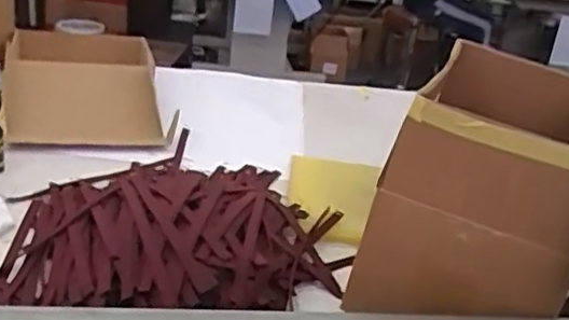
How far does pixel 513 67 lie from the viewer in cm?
105.5

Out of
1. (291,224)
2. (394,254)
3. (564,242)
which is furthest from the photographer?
(291,224)

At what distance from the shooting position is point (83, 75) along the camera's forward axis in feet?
5.12

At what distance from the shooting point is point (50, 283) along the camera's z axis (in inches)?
35.73

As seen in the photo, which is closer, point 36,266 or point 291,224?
point 36,266

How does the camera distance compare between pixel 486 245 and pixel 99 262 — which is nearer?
pixel 486 245

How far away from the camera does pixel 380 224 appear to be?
859 millimetres

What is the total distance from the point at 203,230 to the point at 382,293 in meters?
0.26

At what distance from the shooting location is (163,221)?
3.114ft

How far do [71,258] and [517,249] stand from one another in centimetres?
59.7

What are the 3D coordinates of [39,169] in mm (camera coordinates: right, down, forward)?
(-443, 19, 1239)

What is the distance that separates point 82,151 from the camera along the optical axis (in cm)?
134.1

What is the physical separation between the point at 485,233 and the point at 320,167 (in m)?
0.58

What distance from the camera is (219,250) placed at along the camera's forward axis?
90.4cm

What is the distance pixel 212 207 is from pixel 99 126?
54.2 centimetres

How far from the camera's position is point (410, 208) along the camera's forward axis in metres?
0.82

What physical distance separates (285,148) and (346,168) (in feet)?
1.79

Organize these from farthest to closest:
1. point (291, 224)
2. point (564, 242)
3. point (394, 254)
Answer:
point (291, 224) → point (394, 254) → point (564, 242)

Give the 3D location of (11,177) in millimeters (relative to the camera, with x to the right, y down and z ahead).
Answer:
(-477, 31, 1196)

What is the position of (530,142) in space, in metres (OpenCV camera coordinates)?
(0.272, -0.019, 0.750)

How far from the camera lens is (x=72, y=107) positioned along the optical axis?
1.51m

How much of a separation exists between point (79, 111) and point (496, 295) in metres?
1.02

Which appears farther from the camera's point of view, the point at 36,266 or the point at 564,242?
the point at 36,266
